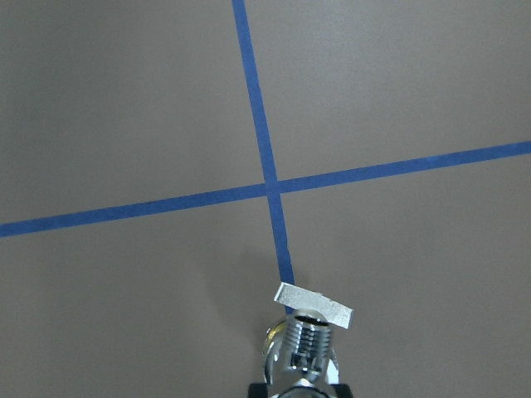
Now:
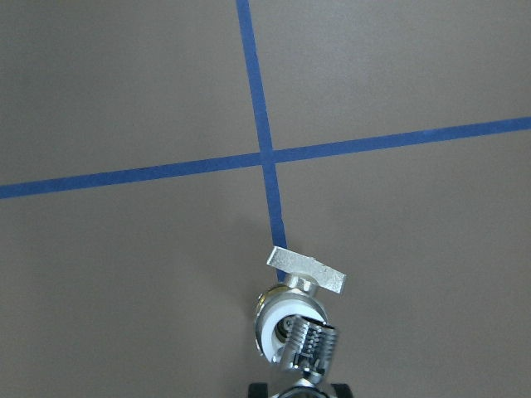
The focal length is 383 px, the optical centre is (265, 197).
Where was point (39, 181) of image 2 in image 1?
[48, 217]
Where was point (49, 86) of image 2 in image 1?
[56, 123]
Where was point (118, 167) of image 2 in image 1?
[125, 201]
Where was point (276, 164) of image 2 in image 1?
[281, 195]
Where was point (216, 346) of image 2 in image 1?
[226, 379]
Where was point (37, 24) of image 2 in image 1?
[43, 62]
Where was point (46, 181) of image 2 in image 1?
[54, 217]
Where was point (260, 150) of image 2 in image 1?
[264, 181]
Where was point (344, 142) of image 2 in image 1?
[348, 170]
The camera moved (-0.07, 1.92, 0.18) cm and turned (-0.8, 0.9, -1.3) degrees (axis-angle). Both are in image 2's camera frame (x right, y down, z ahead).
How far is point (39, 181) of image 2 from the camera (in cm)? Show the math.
Match in image 1: (48, 217)
Lens distortion: small
With the camera's turn undone = (48, 217) rotated by (0.8, -0.9, 1.3) degrees = (40, 207)
Parallax in y = 207 - 181 = 26 px
Pixels from centre = 207 - 197 = 10 px
Depth = (focal length × move down - pixels from centre × move ahead) / parallax = (383 × 1.92 - 10 × 0.18) / 26 = (735.36 - 1.8) / 26 = 733.56 / 26 = 28.2 cm
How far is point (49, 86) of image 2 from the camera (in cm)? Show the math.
Match in image 1: (56, 123)
Lens distortion: small
With the camera's turn undone = (56, 123) rotated by (0.8, -0.9, 1.3) degrees = (49, 112)
Parallax in y = 112 - 86 = 26 px
Pixels from centre = 112 - 197 = -85 px
Depth = (focal length × move down - pixels from centre × move ahead) / parallax = (383 × 1.92 - (-85) × 0.18) / 26 = (735.36 - (-15.3)) / 26 = 750.66 / 26 = 28.9 cm
